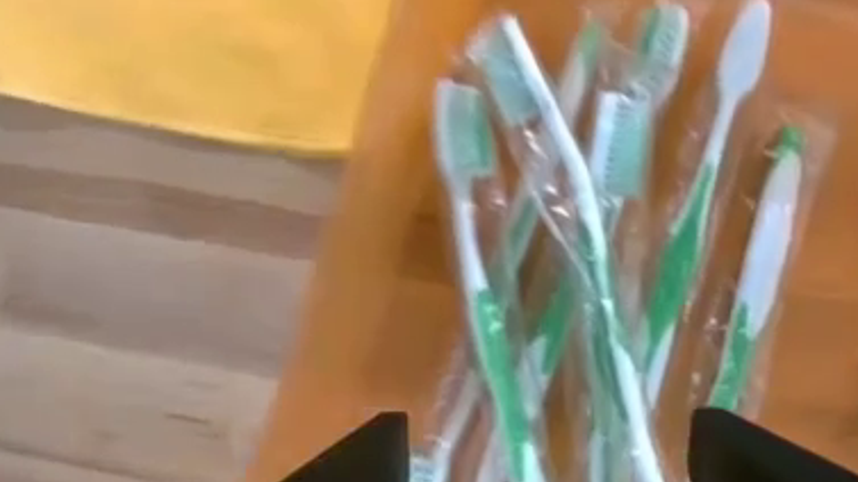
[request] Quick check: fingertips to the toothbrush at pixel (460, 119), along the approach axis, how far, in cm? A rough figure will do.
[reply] 13cm
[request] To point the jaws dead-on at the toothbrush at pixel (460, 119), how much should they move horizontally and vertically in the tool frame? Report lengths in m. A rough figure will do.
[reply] left by 0.02m / up by 0.03m
